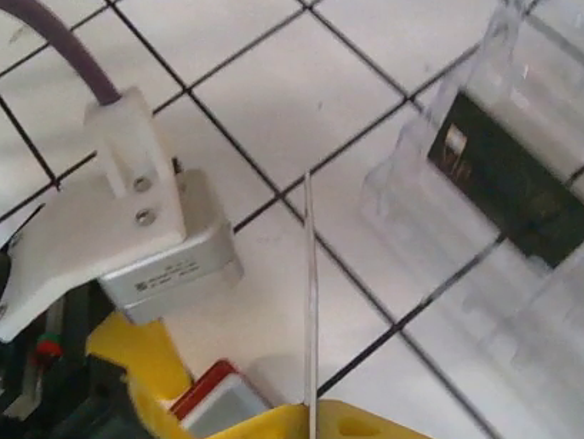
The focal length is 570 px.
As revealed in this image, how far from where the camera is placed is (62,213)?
18.5 centimetres

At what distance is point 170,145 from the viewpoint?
349 millimetres

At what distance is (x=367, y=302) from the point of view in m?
0.298

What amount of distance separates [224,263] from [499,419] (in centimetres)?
17.6

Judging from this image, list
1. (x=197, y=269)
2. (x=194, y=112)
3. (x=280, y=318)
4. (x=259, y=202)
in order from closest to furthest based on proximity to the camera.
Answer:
1. (x=197, y=269)
2. (x=280, y=318)
3. (x=259, y=202)
4. (x=194, y=112)

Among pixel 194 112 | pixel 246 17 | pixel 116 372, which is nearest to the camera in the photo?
pixel 116 372

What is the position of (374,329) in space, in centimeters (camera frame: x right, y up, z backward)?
(4.3, -5.7, -29.2)

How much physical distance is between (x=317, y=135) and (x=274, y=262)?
84mm

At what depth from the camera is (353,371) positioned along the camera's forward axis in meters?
0.285

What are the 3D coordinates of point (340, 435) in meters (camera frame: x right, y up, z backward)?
(0.007, -0.030, -0.078)

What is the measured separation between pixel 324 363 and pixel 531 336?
0.344 feet

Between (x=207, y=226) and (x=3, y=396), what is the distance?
0.078 meters

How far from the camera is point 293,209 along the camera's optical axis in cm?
32.4

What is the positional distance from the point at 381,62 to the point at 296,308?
0.545ft

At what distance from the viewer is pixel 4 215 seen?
0.342 meters

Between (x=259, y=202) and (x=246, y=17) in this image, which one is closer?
(x=259, y=202)

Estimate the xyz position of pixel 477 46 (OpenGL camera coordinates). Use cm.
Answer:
(11.8, 10.9, -35.6)

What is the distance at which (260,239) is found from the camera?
0.319 m

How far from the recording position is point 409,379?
28.0 centimetres

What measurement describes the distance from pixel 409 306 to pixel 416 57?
16.0 cm

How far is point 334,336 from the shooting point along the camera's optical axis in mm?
293

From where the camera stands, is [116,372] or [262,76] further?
[262,76]
